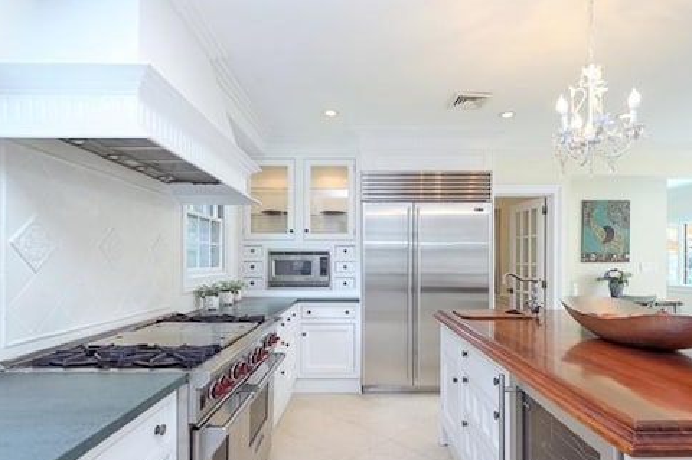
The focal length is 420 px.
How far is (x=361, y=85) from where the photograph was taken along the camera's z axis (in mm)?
3002

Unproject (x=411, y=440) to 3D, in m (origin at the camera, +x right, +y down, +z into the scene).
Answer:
(0.47, 1.51, 2.90)

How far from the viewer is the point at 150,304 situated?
2.53 meters

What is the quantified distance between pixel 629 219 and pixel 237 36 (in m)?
5.27

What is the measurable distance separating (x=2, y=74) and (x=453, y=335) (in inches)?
91.5

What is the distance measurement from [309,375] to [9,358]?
288cm

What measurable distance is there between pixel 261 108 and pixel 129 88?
2058 millimetres

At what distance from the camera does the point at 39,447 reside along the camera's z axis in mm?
829

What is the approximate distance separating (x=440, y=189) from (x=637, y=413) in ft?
11.4

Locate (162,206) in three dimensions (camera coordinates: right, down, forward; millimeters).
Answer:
(-1149, -137, 2672)

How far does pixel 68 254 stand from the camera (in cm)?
181

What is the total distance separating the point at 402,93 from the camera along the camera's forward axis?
3.12m

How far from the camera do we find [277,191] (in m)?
4.47

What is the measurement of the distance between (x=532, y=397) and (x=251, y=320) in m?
1.70

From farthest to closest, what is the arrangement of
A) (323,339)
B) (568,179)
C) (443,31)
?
(568,179)
(323,339)
(443,31)

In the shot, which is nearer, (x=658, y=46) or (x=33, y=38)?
(x=33, y=38)

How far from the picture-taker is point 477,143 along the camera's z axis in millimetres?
4182

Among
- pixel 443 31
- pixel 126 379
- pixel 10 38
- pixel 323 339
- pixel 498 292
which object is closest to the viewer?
pixel 126 379

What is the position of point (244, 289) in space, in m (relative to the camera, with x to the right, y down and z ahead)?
(-1.03, 0.61, 4.25)

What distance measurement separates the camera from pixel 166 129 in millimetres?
1667

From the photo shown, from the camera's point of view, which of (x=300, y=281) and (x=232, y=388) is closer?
(x=232, y=388)

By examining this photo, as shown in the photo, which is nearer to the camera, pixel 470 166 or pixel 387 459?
pixel 387 459

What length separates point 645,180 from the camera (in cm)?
544
